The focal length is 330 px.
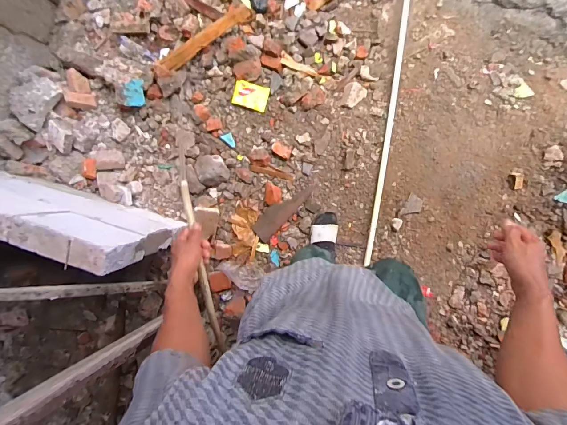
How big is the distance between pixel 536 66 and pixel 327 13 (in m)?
0.844

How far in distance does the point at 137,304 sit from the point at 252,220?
2.029ft

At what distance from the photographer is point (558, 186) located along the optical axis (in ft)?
4.047

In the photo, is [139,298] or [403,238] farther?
[139,298]

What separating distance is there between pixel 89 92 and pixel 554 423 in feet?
5.563

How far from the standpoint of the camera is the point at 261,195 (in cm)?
135.5

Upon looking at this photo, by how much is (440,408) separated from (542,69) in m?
1.539

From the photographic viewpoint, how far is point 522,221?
1267 mm

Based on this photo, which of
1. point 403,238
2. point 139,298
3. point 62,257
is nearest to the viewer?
point 62,257

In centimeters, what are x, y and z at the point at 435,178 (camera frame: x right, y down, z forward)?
(58.0, -13.2, 127.0)

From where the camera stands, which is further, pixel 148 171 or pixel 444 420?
pixel 148 171

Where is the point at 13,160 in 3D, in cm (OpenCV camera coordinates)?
(-110.4, -21.4, 135.6)

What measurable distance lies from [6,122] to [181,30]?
31.19 inches

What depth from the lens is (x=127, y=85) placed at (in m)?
1.331

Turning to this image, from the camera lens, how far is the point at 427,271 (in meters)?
1.304

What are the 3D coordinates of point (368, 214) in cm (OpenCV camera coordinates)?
(33.9, 0.8, 131.7)

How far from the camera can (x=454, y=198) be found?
4.159 ft

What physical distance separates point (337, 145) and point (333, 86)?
0.797 ft

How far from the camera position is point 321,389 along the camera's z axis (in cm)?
23.9

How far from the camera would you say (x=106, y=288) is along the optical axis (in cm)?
101.1

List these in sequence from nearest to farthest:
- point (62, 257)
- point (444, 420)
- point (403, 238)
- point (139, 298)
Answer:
point (444, 420) < point (62, 257) < point (403, 238) < point (139, 298)

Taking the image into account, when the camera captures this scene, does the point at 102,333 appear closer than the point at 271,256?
No

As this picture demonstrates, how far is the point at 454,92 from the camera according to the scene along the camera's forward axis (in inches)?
49.95
